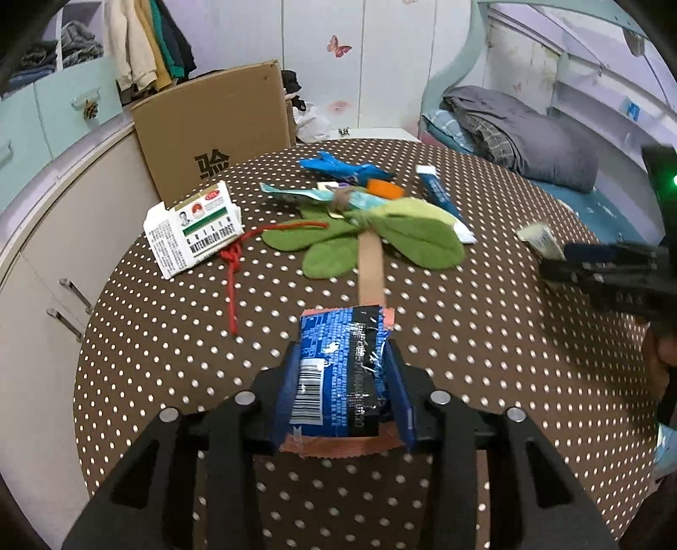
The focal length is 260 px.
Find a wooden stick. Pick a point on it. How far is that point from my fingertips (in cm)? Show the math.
Where the fingertips would meet: at (340, 350), depth ≈ 13.1 cm
Wooden stick: at (372, 246), depth ≈ 18.5 cm
Forward = object depth - fingertip depth = 18.5 - 13.1 = 5.4 cm
Right of the fingertips ≈ 2.4 cm
Down from the fingertips ≈ -6.1 cm
Distance = √(forward² + right² + down²) = √(5.4² + 2.4² + (-6.1)²) = 8.5 cm
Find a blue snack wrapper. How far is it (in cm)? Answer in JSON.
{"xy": [339, 372], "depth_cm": 10.7}
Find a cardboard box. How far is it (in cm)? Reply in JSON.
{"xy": [216, 127], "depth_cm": 56.5}
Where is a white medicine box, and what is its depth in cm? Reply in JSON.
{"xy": [195, 229], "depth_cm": 17.3}
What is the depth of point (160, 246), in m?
0.166
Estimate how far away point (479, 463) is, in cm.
9.4
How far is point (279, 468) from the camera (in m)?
0.099
